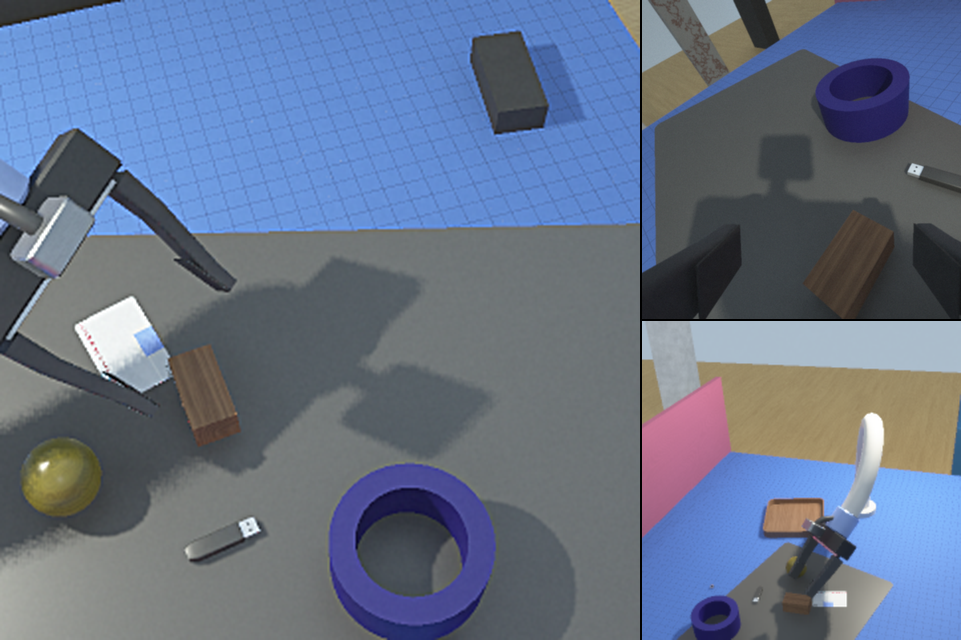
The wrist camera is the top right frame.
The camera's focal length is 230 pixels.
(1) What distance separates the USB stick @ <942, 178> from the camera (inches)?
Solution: 7.7 in
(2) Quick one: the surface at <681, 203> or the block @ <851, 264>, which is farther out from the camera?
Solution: The surface at <681, 203>
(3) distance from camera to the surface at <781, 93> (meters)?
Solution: 0.407 m
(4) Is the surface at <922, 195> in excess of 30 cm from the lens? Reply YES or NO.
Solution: NO
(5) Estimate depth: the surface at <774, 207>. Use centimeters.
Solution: 24.7 cm
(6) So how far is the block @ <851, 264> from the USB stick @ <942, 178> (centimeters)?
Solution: 11.6 cm
